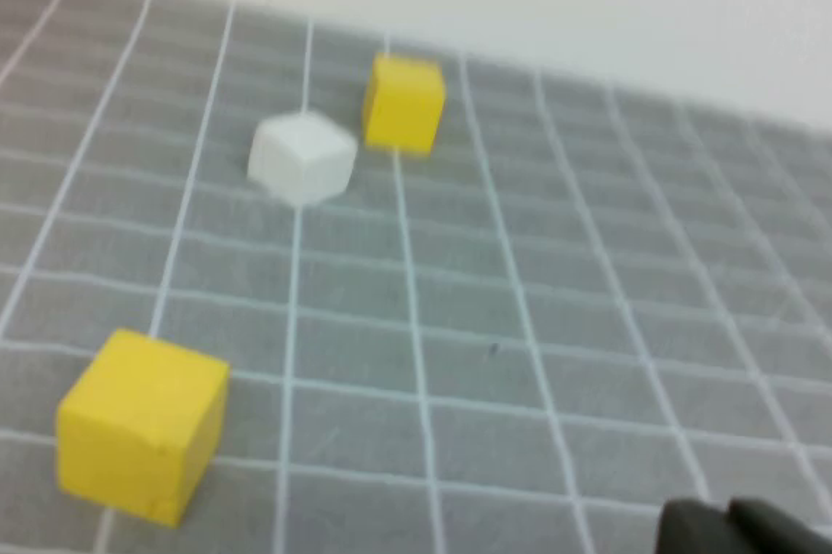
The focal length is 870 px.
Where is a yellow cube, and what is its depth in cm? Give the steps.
Pixel: (141, 418)
Edges: (111, 505), (165, 344)
Apparent size = sqrt((165 - 111)^2 + (505 - 344)^2) = 170 px
True size ≈ 4.8 cm
Distance = focal length * true size / apparent size = 870 * 4.8 / 170 = 24.6 cm
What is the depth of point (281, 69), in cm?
51.0
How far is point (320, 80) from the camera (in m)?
0.510
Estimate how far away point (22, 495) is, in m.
0.247
